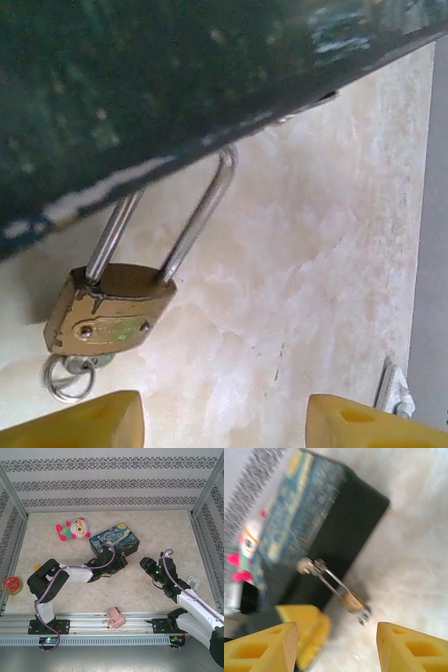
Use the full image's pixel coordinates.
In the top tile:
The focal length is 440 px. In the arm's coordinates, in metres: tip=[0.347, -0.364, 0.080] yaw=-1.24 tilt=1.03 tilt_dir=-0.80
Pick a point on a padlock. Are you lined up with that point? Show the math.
Padlock: at (109, 309)
Spot straight below the gripper: (49, 360)
Gap right in the picture ≈ -0.001 m
Gap up in the picture ≈ 0.019 m
Picture right, in the arm's axes = (cos(yaw), sin(yaw)) = (cos(-1.24), sin(-1.24)) = (0.325, -0.946)
Picture up, in the arm's axes = (-sin(yaw), cos(yaw)) = (0.946, 0.325)
Move = gap right × picture right + gap up × picture up = -0.001 × (0.325, -0.946) + 0.019 × (0.946, 0.325) = (0.018, 0.007) m
Goal = tip + move = (0.347, -0.364) + (0.018, 0.007) = (0.365, -0.357) m
Length of the move = √(0.018² + 0.007²) = 0.019 m
Lined up (within 0.02 m)? 0.019 < 0.02, so yes
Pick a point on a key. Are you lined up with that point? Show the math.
Key: at (72, 374)
Spot straight below the gripper: (49, 360)
Gap right in the picture ≈ 0.008 m
Gap up in the picture ≈ -0.007 m
Picture right, in the arm's axes = (cos(yaw), sin(yaw)) = (cos(-1.24), sin(-1.24)) = (0.325, -0.946)
Picture up, in the arm's axes = (-sin(yaw), cos(yaw)) = (0.946, 0.325)
Move = gap right × picture right + gap up × picture up = 0.008 × (0.325, -0.946) + (-0.007) × (0.946, 0.325) = (-0.004, -0.010) m
Goal = tip + move = (0.347, -0.364) + (-0.004, -0.010) = (0.343, -0.374) m
Length of the move = √((-0.004)² + (-0.010)²) = 0.011 m
Lined up (within 0.02 m)? 0.011 < 0.02, so yes
